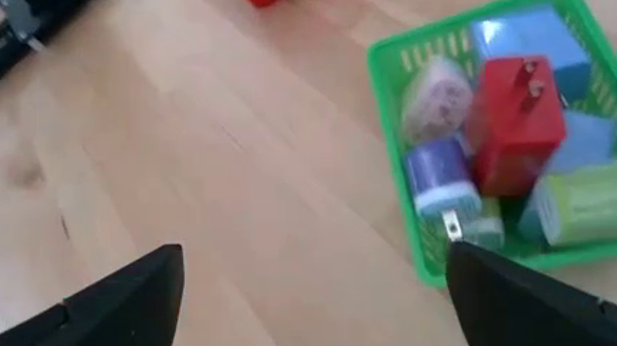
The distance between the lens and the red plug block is 8 inches.
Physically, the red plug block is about 3 inches in length.
